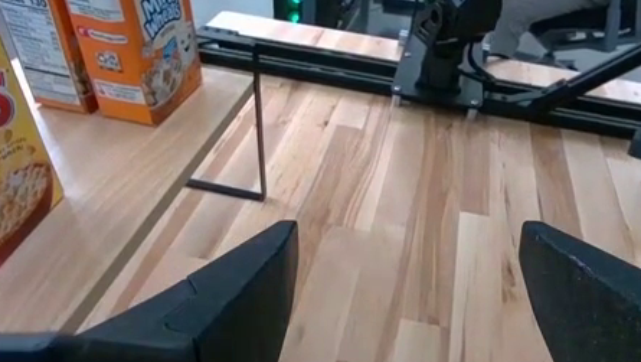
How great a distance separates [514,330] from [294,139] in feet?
1.091

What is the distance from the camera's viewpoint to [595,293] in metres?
0.073

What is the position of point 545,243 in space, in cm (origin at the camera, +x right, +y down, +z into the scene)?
(4.5, 1.2, 8.9)

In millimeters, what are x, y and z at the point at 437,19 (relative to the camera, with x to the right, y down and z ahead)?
(151, -208, 582)

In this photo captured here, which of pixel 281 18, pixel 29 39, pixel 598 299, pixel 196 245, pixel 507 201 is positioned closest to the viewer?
pixel 598 299

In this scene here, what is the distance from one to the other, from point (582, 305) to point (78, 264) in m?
0.251

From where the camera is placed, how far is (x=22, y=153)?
0.841 feet

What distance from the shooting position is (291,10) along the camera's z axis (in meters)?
2.257

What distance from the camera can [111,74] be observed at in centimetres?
32.5

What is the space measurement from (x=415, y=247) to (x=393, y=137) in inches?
7.10

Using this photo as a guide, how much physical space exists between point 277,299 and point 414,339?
0.328 meters

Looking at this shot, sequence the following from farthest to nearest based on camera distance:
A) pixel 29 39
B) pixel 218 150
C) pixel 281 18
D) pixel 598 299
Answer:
1. pixel 281 18
2. pixel 218 150
3. pixel 29 39
4. pixel 598 299

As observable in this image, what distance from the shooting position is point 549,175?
0.545m

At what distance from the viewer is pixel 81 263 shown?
0.855 ft

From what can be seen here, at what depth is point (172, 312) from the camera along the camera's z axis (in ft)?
0.222

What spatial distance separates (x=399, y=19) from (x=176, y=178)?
8.362 feet

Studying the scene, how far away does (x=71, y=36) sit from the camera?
320 millimetres

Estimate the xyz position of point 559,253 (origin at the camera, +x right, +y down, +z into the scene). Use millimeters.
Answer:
(45, 14, 84)

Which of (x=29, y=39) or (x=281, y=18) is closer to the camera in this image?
(x=29, y=39)

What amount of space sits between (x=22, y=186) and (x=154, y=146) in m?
0.088

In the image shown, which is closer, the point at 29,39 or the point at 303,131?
the point at 29,39

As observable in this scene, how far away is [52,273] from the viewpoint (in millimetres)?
256

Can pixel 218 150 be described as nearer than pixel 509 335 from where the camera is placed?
No
